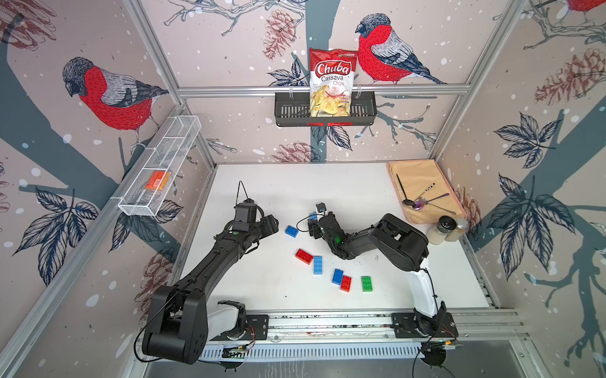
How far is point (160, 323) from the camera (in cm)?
40.9
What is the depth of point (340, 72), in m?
0.86
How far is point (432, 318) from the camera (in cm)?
62.9
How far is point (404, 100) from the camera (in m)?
1.02
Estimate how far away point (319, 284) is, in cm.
84.3
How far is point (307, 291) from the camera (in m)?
0.82
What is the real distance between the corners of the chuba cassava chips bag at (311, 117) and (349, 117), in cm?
14.8
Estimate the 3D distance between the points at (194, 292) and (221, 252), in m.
0.13
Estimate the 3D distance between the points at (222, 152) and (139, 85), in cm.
50.0
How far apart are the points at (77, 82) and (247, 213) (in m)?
0.53
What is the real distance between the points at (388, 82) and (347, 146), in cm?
37.4
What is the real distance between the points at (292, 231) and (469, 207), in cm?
76.4
